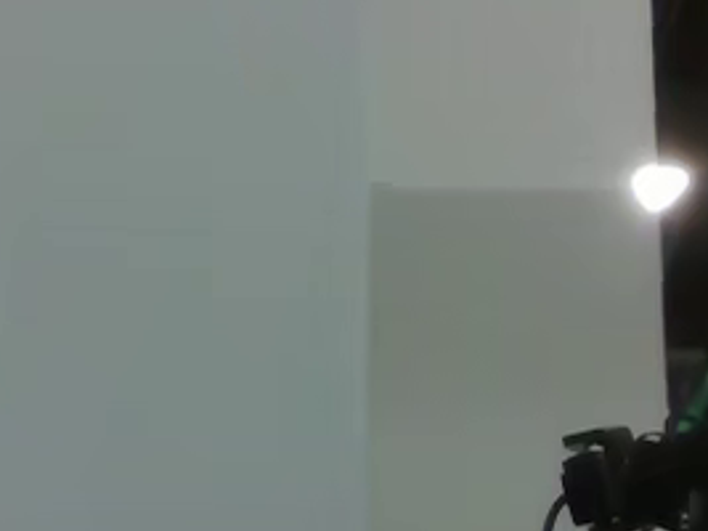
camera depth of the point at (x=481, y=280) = 2.05 metres.
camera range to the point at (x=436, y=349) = 2.02 metres.
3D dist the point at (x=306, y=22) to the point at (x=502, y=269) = 1.01 metres.
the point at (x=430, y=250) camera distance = 2.08 metres.
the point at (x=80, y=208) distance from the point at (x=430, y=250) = 1.11 metres.
